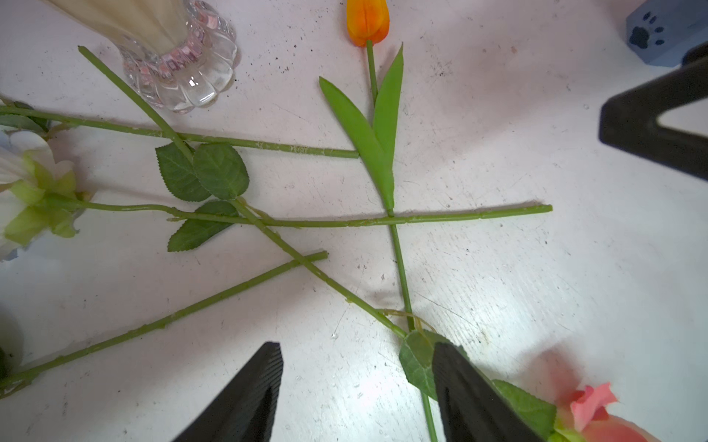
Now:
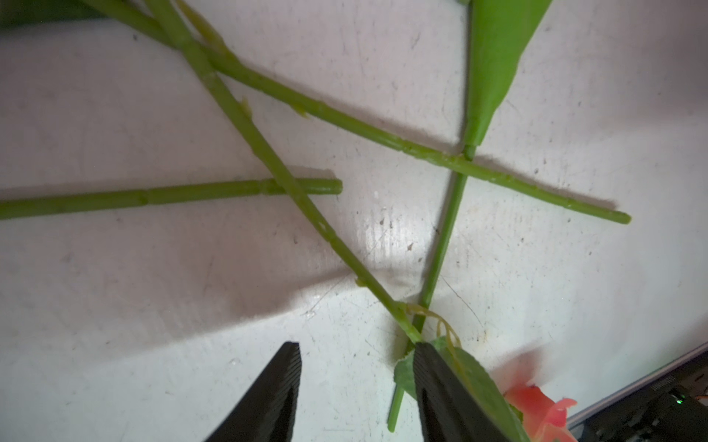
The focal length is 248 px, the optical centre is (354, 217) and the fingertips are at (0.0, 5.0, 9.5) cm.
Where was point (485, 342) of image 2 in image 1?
[489, 343]
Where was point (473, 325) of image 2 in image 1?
[466, 327]
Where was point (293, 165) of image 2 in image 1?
[303, 251]
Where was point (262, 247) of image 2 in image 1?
[298, 297]
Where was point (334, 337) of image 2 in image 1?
[355, 353]
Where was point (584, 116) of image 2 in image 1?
[462, 165]
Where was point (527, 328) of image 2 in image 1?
[528, 323]
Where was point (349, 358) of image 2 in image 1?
[371, 370]
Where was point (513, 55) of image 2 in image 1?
[387, 164]
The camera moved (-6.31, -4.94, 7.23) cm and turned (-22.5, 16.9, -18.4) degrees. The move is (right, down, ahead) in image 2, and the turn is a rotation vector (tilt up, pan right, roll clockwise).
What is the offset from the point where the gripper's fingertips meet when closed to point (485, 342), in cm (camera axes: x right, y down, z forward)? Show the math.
Match in image 1: (489, 343)
Lens distortion: small
Without the rotation = (489, 343) rotated by (22.5, -16.9, 18.4) degrees = (373, 250)
Shift in x = 373 − 485 = -112 px
Pixels from centre = 373 − 354 = 19 px
Depth = (focal length × move right − pixels from centre × move ahead) / shift = (248 × (-6.31) − 19 × 7.23) / (-112) = (-1564.88 − 137.37) / (-112) = -1702.25 / (-112) = 15.2 cm
Right of the camera ≈ 8.0 cm
Down from the camera ≈ 7.2 cm
Offset = (right, down, depth) − fingertips = (8.0, 7.2, 15.2) − (0.0, 5.0, 9.5) = (8.0, 2.2, 5.7) cm
Is that point where the fingertips would close? no
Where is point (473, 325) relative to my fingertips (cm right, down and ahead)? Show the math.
Match in image 1: (466, 327)
Lens distortion: small
Without the rotation = (466, 327) rotated by (22.5, -16.9, 18.4) degrees = (361, 234)
Shift in x = 361 − 473 = -112 px
Pixels from centre = 361 − 354 = 7 px
Depth = (focal length × move right − pixels from centre × move ahead) / shift = (248 × (-6.31) − 7 × 7.23) / (-112) = (-1564.88 − 50.61) / (-112) = -1615.49 / (-112) = 14.4 cm
Right of the camera ≈ 6.9 cm
Down from the camera ≈ 5.9 cm
Offset = (right, down, depth) − fingertips = (6.9, 5.9, 14.4) − (0.0, 5.0, 9.5) = (6.9, 0.9, 4.9) cm
Is that point where the fingertips would close? no
